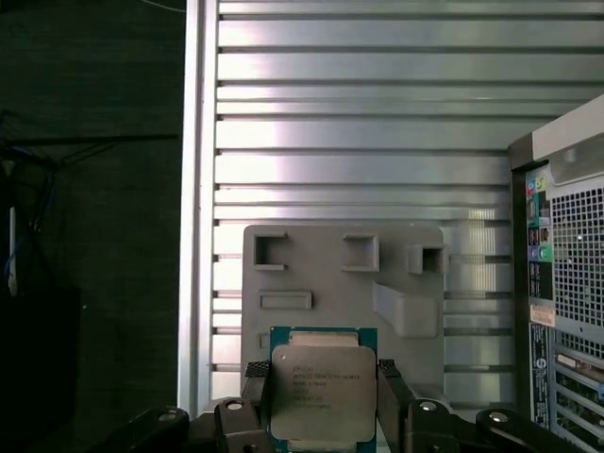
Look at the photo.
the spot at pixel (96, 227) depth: 1271 mm
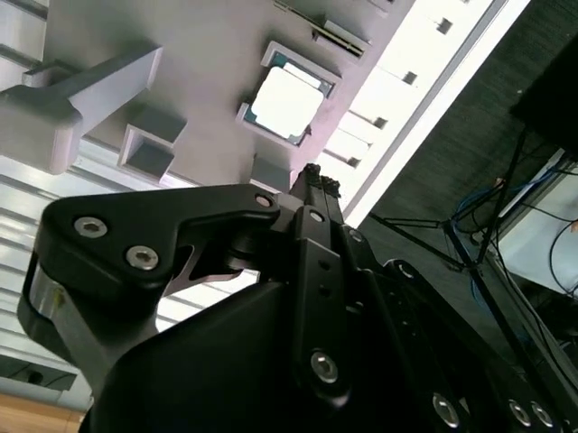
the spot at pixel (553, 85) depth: 1020 mm
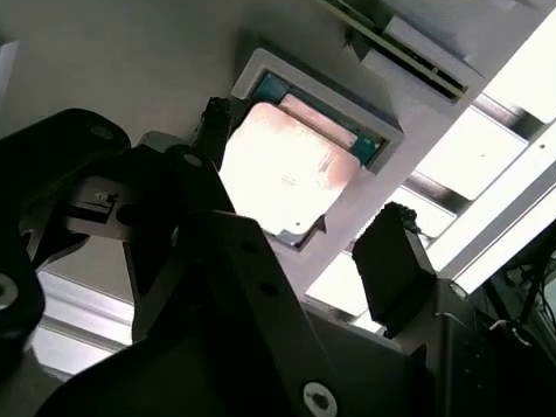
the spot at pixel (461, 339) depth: 94 mm
